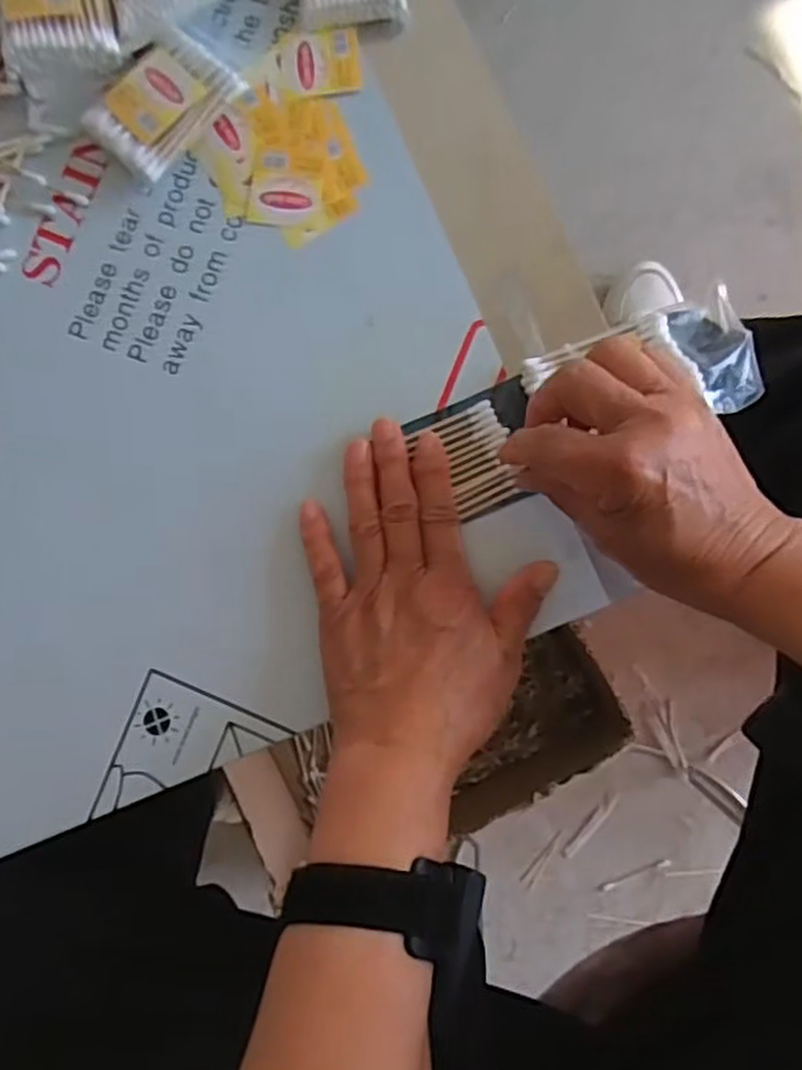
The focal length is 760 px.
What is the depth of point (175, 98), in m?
0.400
